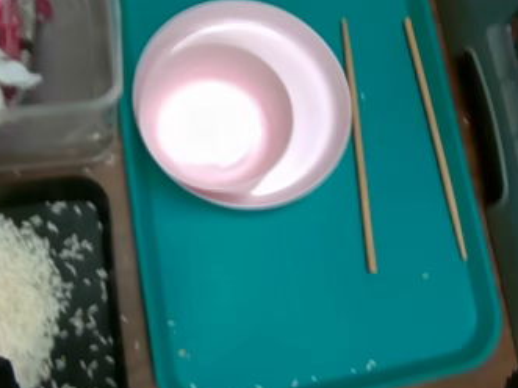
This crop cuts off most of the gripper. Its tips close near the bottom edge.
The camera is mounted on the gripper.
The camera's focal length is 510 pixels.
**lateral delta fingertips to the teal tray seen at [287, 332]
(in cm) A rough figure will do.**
Right by 2 centimetres

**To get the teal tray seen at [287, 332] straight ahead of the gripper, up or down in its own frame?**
Down

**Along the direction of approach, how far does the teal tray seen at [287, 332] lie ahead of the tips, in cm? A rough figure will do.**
Around 26 centimetres

